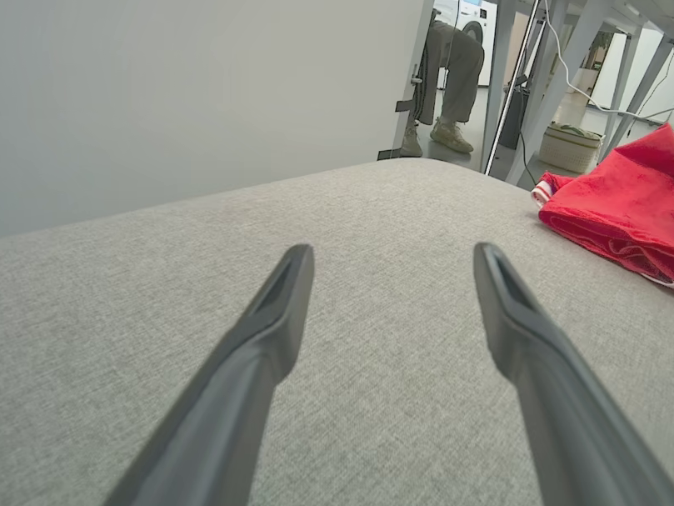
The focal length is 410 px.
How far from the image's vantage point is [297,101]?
1.919 feet

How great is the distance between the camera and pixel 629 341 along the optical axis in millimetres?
235

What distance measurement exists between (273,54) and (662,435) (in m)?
0.544

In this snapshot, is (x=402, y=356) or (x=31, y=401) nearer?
(x=31, y=401)

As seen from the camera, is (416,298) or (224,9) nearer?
(416,298)

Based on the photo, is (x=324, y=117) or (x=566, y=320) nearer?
(x=566, y=320)

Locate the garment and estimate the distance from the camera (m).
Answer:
[644, 223], 0.333 m

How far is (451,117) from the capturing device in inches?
75.32

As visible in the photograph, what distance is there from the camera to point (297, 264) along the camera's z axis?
0.318 ft

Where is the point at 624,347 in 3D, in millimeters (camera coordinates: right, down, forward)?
(172, 57, 229)

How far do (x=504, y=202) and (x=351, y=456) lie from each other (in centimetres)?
34.0

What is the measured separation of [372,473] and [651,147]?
44.0cm

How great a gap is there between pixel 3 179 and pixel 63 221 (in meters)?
0.069

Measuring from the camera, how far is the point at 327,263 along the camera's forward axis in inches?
10.14

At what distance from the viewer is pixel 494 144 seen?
48.77 inches

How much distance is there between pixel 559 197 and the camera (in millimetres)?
372

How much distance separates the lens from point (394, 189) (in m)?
0.403

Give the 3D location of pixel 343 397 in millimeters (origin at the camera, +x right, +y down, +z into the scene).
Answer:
(3, 59, 170)
